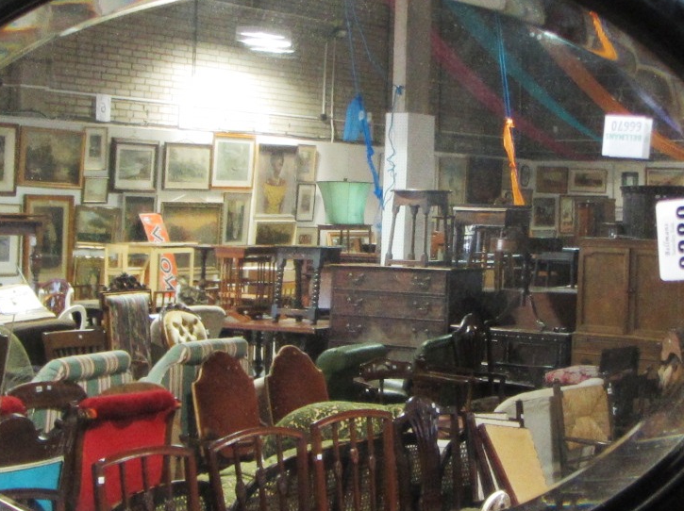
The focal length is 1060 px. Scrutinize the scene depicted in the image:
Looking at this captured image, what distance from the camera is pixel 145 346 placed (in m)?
0.89

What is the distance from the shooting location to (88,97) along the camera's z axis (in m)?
0.92

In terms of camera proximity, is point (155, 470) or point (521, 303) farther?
point (155, 470)

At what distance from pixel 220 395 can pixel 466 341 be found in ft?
0.75

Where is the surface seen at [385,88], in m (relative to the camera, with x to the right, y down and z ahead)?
(0.03, -0.12, 0.76)

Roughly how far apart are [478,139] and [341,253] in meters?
0.15

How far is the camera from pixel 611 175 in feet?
2.17

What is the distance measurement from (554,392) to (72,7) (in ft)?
1.70

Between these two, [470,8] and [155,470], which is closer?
[470,8]

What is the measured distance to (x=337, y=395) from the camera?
79 cm

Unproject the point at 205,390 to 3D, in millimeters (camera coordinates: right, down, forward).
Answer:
(-112, 110, 863)

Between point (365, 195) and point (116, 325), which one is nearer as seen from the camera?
point (365, 195)

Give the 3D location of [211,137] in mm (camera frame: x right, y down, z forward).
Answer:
(-105, -96, 859)

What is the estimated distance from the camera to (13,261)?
962 millimetres

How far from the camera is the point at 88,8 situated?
896 mm

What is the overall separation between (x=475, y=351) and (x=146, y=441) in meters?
0.31

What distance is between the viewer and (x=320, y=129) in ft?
2.63

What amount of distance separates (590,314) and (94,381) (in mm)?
447

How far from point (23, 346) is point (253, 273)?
255mm

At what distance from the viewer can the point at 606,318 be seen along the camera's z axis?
67 cm

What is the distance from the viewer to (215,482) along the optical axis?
2.75 feet
